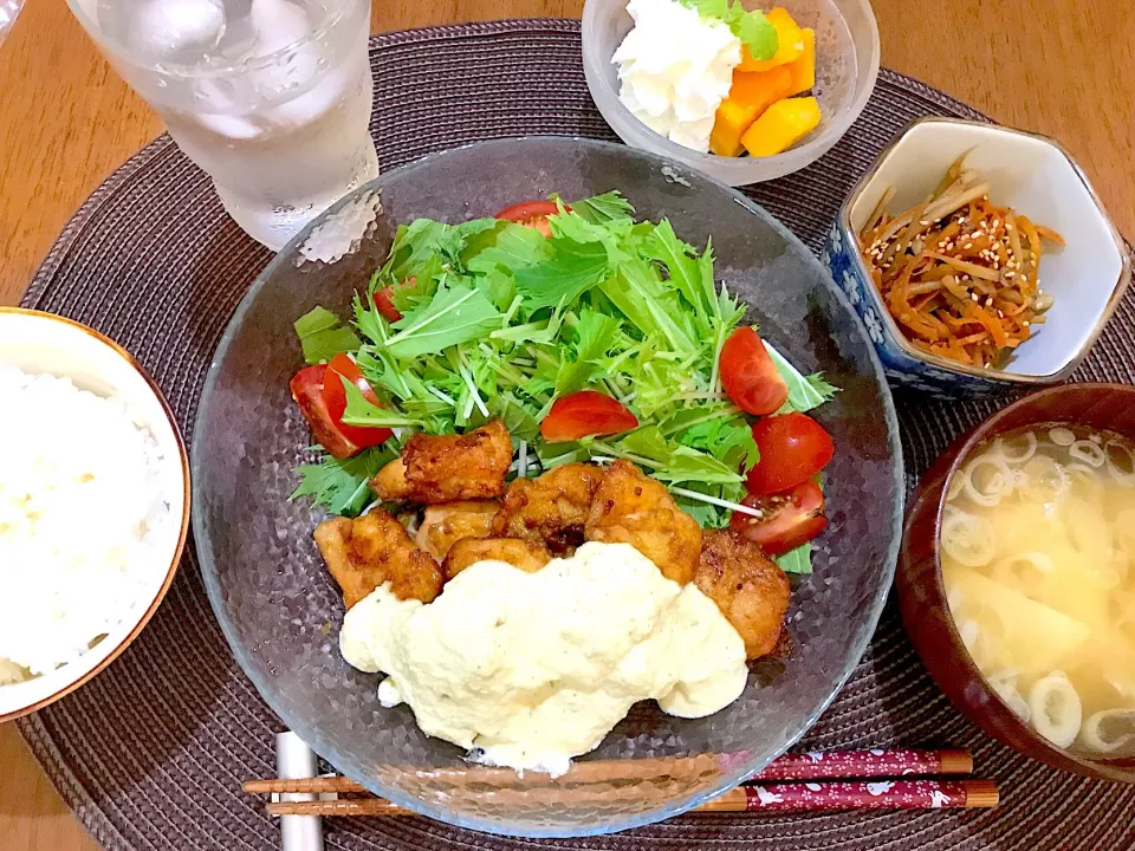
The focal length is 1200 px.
Any idea how wide the grey ceramic plate is? Use a full sentence.
The real width of the grey ceramic plate is roughly 22.9 centimetres.

3 centimetres of clearance, enough for the sliced green onion in soup @ (x=1056, y=708)? Reply YES or NO.
YES

how long the sliced green onion in soup @ (x=1056, y=708) in real life
Use a full sentence.
The estimated length of the sliced green onion in soup @ (x=1056, y=708) is 2.3 centimetres.

How long is the wooden chopsticks? Use a full sentence.
The estimate for the length of the wooden chopsticks is 24.1 centimetres.

How long is the fried chicken piece @ (x=448, y=467), measured along its longest visible side? Use a full sentence.
A ruler laid along the fried chicken piece @ (x=448, y=467) would read about 4.5 centimetres.

Calculate the distance from the fried chicken piece @ (x=448, y=467) to the cherry tomato half @ (x=336, y=403). Use a full sentence.
Measured point to point, the fried chicken piece @ (x=448, y=467) and the cherry tomato half @ (x=336, y=403) are 4.7 centimetres apart.

Looking at the cherry tomato half @ (x=336, y=403), how wide is it? Tell me briefly.
The cherry tomato half @ (x=336, y=403) is roughly 2.3 centimetres across.

What is the distance between the camera and the fried chicken piece @ (x=448, y=467)? Use a full sentence.
In this image, the depth of the fried chicken piece @ (x=448, y=467) is roughly 37.3 centimetres.

